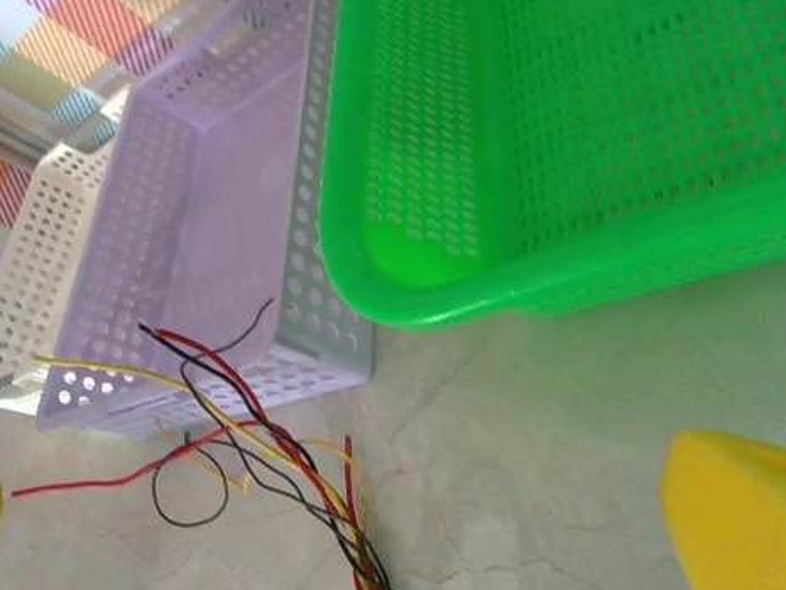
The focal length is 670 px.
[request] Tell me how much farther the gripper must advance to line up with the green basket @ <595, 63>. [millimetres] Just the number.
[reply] 280
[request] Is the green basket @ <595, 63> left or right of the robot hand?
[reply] right
